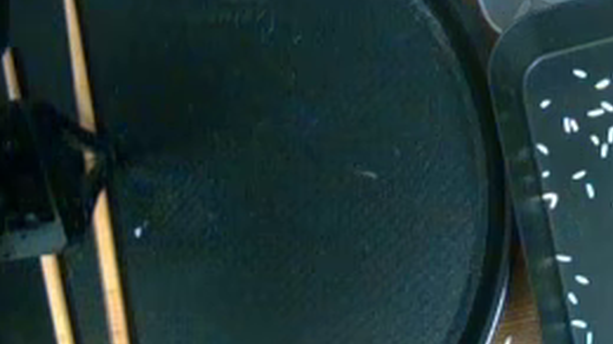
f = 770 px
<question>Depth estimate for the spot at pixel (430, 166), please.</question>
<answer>approx. 37.5 cm</answer>
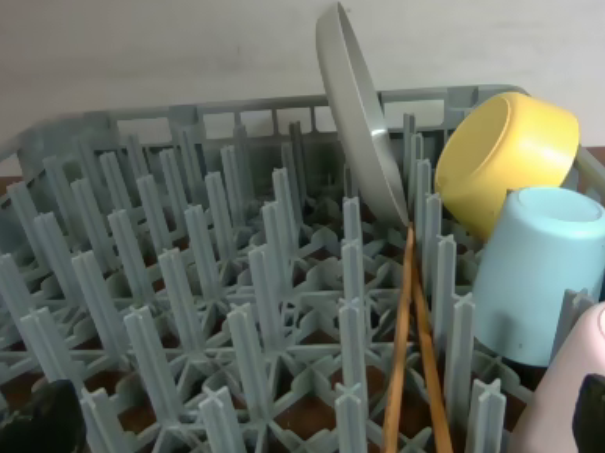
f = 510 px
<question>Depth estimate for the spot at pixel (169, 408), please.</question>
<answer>approx. 28.1 cm</answer>
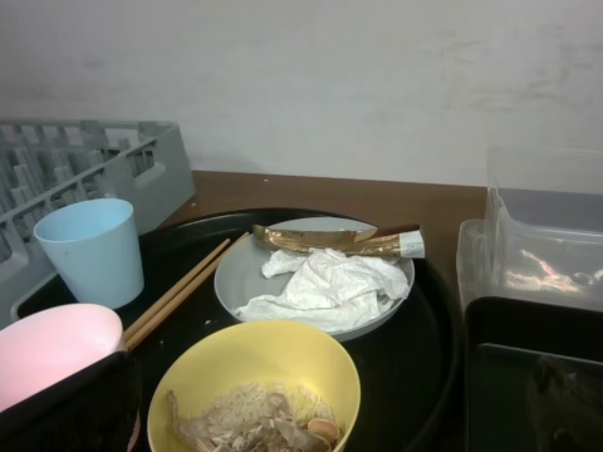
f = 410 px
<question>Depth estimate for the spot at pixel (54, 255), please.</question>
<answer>approx. 34.5 cm</answer>
